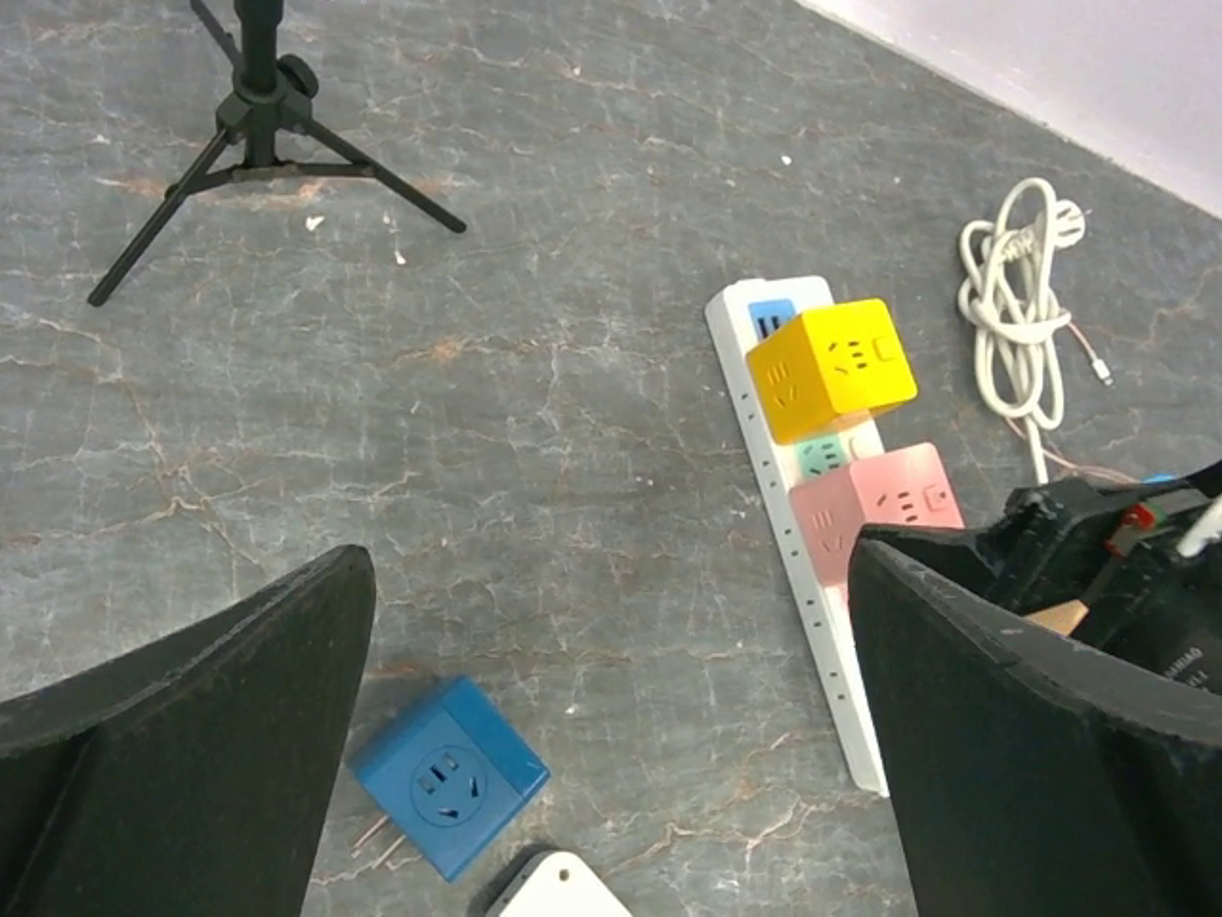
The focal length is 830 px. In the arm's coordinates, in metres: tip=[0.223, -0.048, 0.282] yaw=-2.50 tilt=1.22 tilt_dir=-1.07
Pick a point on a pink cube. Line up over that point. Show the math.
Pink cube: pixel (888, 488)
Spot straight below the gripper: (400, 665)
Gap right in the picture ≈ 0.225 m
Gap up in the picture ≈ 0.087 m
Picture right, in the arm's axes = (cos(yaw), sin(yaw)) = (cos(-2.50), sin(-2.50)) = (-0.801, -0.598)
Picture up, in the arm's axes = (-sin(yaw), cos(yaw)) = (0.598, -0.801)
Move = gap right × picture right + gap up × picture up = 0.225 × (-0.801, -0.598) + 0.087 × (0.598, -0.801) = (-0.128, -0.204) m
Target = tip + move = (0.223, -0.048) + (-0.128, -0.204) = (0.095, -0.252) m
Distance to move = √((-0.128)² + (-0.204)²) = 0.241 m
Lined up already (within 0.02 m)? 0.241 ≥ 0.02, so no
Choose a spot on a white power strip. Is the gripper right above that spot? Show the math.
White power strip: pixel (821, 606)
Spot straight below the gripper: (400, 665)
Gap right in the picture ≈ 0.228 m
Gap up in the picture ≈ 0.036 m
Picture right, in the arm's axes = (cos(yaw), sin(yaw)) = (cos(-2.50), sin(-2.50)) = (-0.801, -0.598)
Picture up, in the arm's axes = (-sin(yaw), cos(yaw)) = (0.598, -0.801)
Move = gap right × picture right + gap up × picture up = 0.228 × (-0.801, -0.598) + 0.036 × (0.598, -0.801) = (-0.161, -0.165) m
Target = tip + move = (0.223, -0.048) + (-0.161, -0.165) = (0.062, -0.213) m
Distance to move = √((-0.161)² + (-0.165)²) = 0.231 m
Lined up (within 0.02 m)? 0.231 ≥ 0.02, so no
